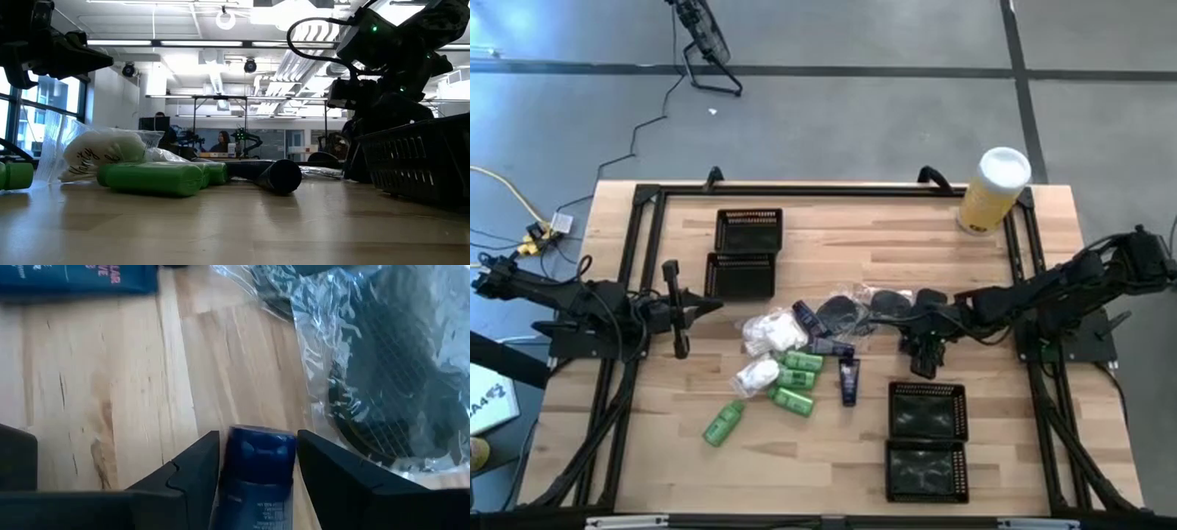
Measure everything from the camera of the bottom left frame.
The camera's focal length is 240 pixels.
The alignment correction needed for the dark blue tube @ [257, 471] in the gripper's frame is 0.004 m left and 0.000 m down.
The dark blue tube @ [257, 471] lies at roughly 0.088 m from the camera.
